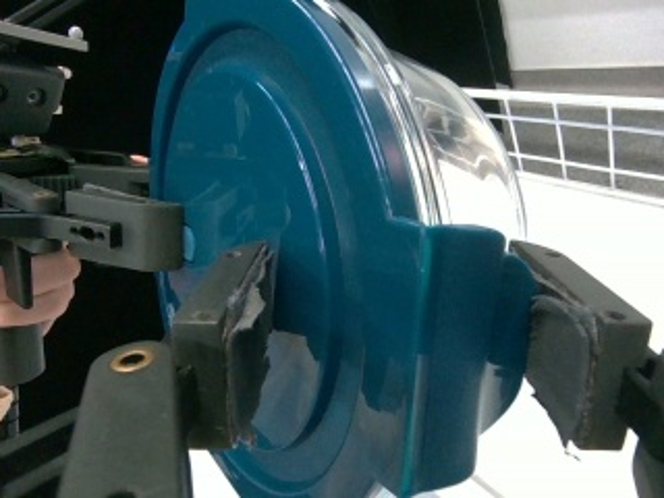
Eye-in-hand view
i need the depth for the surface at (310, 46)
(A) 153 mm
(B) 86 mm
(B)
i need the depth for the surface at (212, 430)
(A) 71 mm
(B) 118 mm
(A)
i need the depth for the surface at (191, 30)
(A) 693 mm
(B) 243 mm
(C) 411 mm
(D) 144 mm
(D)
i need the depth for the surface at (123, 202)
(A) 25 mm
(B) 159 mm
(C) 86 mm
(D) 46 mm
(B)
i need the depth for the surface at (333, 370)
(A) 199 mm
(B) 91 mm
(B)
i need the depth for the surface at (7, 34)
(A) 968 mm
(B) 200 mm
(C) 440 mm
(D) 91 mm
(B)
